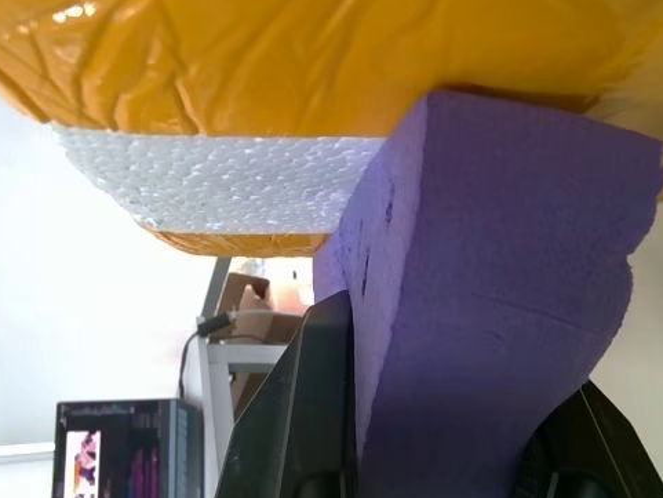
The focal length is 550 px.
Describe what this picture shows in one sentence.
A gripper with black fingers holds a purple foam block next to something wrapped in bubble wrap and shiny orange-yellow tape, with a screen and a grey frame in the background.

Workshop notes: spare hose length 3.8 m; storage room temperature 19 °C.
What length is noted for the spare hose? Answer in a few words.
3.8 m

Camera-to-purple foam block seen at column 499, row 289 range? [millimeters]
56 mm

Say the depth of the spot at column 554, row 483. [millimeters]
60 mm

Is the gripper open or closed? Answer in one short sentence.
It is partly open, with its fingers closed around a block.

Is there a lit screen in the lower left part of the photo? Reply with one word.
Yes

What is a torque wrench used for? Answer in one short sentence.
It is used to tighten a nut or bolt to a specific torque.

